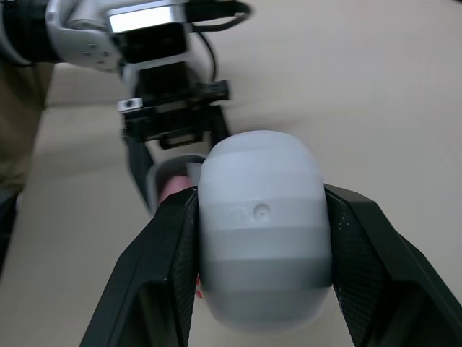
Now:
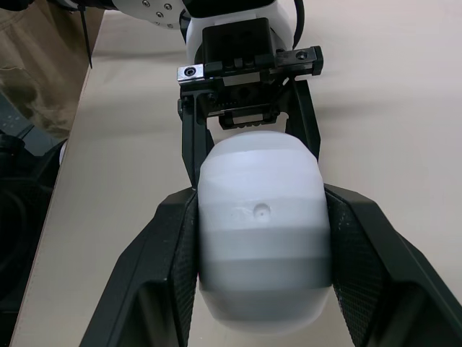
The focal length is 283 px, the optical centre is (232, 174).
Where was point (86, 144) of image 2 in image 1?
[43, 184]
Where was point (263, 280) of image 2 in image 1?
moved
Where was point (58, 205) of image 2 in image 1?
[18, 242]
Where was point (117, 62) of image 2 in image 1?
[67, 111]
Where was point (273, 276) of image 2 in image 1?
moved
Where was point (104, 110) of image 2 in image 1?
[58, 153]
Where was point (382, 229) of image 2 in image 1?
on the gripper
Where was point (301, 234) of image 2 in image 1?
moved
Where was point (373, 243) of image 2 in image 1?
on the gripper
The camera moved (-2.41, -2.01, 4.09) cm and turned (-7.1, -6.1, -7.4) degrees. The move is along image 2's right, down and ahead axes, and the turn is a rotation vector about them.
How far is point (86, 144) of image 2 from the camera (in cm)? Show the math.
Same point in image 1: (43, 184)
Lens distortion: small
With the camera's turn undone = (43, 184) rotated by (7.1, 6.1, 7.4) degrees = (85, 128)
Parallax in y = 128 - 144 = -16 px
Pixels from centre = 128 - 174 = -46 px
Depth = (focal length × move down - pixels from centre × move ahead) / parallax = (283 × (-2.01) - (-46) × 4.09) / (-16) = (-568.83 - (-188.14)) / (-16) = -380.69 / (-16) = 23.8 cm
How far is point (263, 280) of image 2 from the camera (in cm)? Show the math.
Same point in image 1: it moved, so can't triangulate
Depth ≈ 7.2 cm
